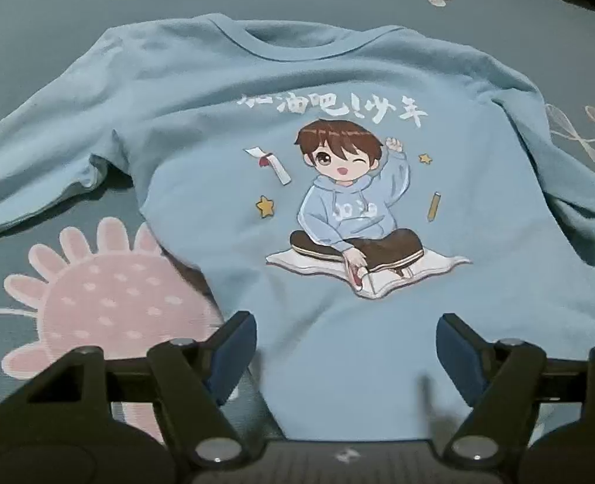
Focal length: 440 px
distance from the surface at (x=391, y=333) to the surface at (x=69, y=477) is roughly 0.200 metres
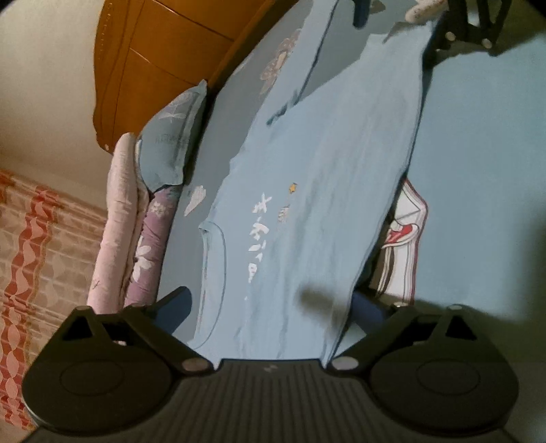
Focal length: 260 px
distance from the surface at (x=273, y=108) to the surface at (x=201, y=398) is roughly 0.364 metres
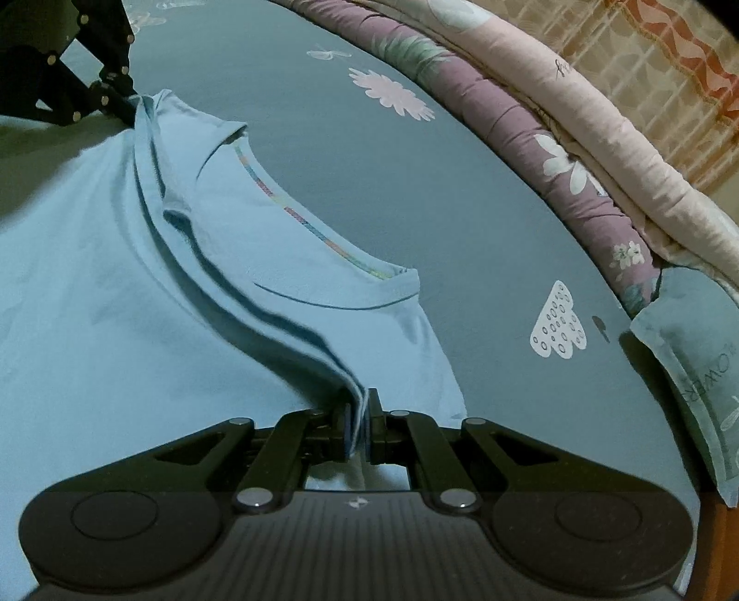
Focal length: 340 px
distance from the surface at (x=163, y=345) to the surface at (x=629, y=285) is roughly 0.585 metres
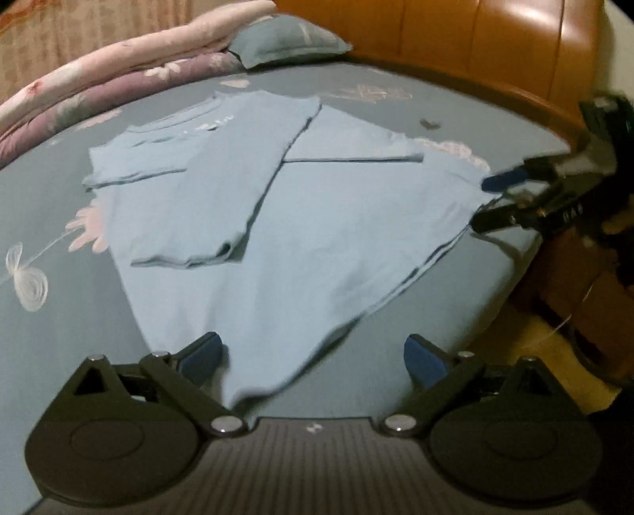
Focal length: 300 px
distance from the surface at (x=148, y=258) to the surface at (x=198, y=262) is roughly 0.040 metres
